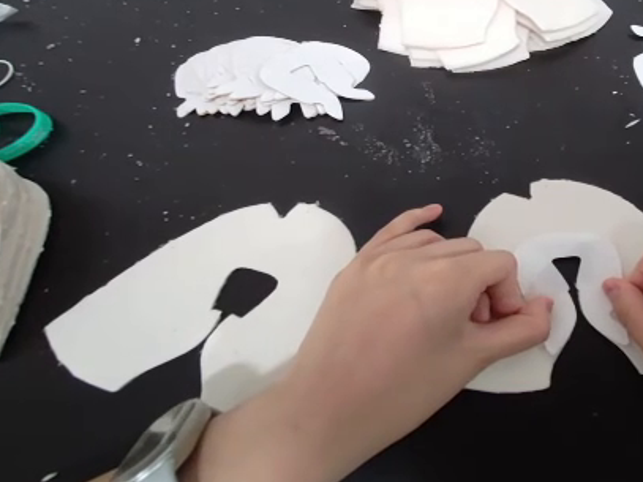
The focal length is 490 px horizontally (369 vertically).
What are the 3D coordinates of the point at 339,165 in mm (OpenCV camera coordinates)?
(10, -62, 319)

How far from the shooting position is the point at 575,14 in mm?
289

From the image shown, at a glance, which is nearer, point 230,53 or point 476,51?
point 476,51

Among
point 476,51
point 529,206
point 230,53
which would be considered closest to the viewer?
point 529,206

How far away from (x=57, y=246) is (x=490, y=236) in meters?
0.25

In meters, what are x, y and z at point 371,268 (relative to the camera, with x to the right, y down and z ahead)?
(0.022, 0.016, 0.225)

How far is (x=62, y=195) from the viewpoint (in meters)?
0.37

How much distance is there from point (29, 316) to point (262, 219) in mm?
125

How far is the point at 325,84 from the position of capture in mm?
340

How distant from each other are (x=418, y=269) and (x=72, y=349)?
0.628 ft

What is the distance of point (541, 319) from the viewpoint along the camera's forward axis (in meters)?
0.23

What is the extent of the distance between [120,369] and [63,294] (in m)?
0.07

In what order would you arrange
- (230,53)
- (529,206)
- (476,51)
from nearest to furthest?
(529,206) → (476,51) → (230,53)

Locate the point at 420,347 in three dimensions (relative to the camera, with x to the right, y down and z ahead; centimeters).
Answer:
(3.9, 5.3, 20.8)

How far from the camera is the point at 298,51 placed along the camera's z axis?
347 mm

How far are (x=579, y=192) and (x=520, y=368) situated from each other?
125 millimetres

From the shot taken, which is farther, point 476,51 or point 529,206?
point 476,51

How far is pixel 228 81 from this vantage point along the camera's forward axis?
34.4 cm

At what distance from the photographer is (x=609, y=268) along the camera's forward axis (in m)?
0.24

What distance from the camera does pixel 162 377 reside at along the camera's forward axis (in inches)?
11.79

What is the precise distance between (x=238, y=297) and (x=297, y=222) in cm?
5.7

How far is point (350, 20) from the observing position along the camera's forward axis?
1.232 ft
